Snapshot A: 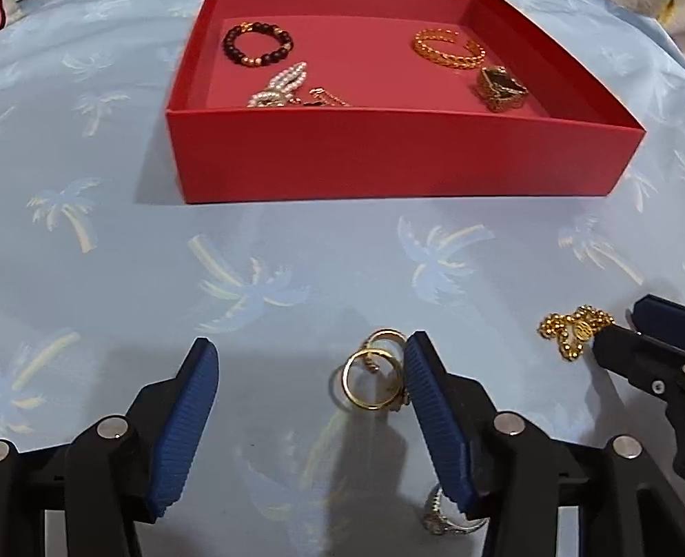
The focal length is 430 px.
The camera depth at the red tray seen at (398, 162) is 17.5 cm.
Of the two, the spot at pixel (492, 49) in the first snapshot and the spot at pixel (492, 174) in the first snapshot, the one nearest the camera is the spot at pixel (492, 174) in the first snapshot.
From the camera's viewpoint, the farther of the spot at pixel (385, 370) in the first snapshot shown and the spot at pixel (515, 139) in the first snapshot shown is the spot at pixel (515, 139) in the first snapshot shown.
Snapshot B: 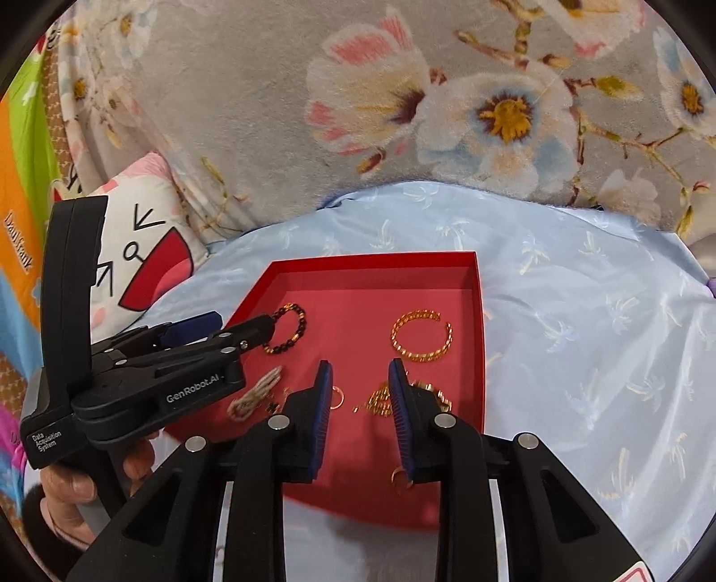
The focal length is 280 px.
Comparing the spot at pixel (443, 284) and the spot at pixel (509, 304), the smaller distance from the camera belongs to the spot at pixel (509, 304).
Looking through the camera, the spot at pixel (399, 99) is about 26.5 cm away.
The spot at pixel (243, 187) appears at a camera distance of 43.7 cm.
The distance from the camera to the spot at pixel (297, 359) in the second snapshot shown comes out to 27.4 cm.
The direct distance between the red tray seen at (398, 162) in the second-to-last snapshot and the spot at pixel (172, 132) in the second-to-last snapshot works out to 9.4 cm.
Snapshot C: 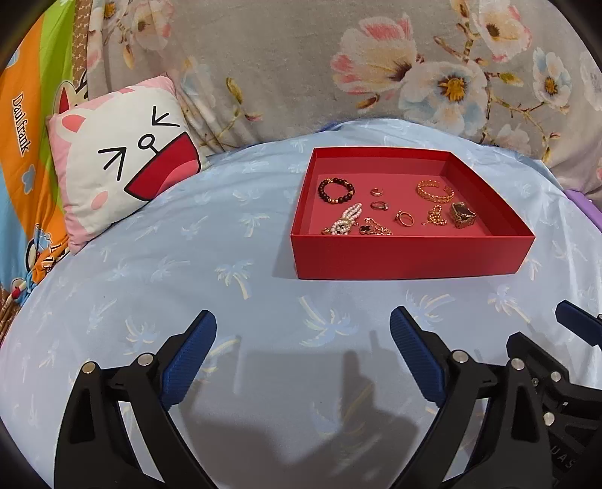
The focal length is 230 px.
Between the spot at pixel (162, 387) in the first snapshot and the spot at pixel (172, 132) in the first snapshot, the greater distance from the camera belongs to the spot at pixel (172, 132) in the first snapshot.
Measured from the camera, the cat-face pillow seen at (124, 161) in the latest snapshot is 32.2 cm away.
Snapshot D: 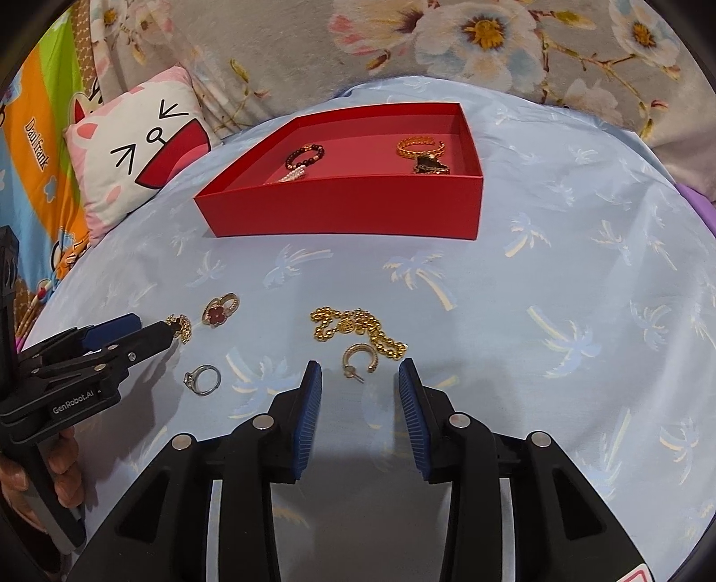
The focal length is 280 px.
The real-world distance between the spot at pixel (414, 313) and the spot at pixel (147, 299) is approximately 23.8 cm.
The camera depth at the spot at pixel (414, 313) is 15.1 cm.
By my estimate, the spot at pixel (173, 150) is 41.2 cm from the camera.
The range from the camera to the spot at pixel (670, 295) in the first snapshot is 17.8 cm.
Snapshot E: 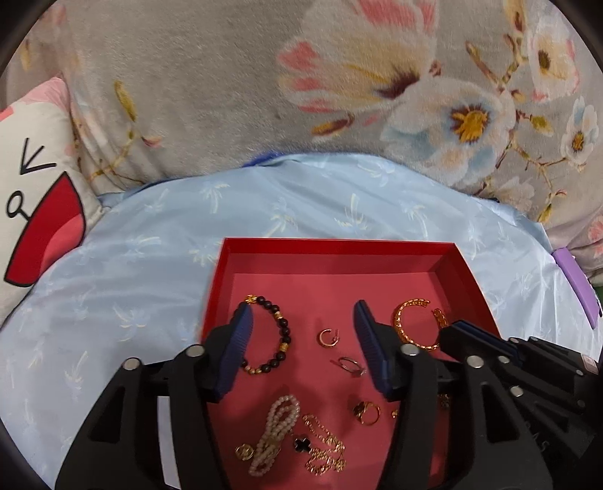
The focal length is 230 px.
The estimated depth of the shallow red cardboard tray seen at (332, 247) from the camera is 21.2 cm.
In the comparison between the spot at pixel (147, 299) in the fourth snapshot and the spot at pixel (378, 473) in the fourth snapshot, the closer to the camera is the spot at pixel (378, 473) in the fourth snapshot.
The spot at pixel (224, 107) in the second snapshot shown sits 31.0 cm from the camera.
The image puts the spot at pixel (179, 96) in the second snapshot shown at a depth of 29.5 cm.
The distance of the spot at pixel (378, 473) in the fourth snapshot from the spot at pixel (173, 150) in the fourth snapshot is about 63.1 cm.
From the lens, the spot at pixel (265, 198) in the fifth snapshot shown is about 27.8 cm away.
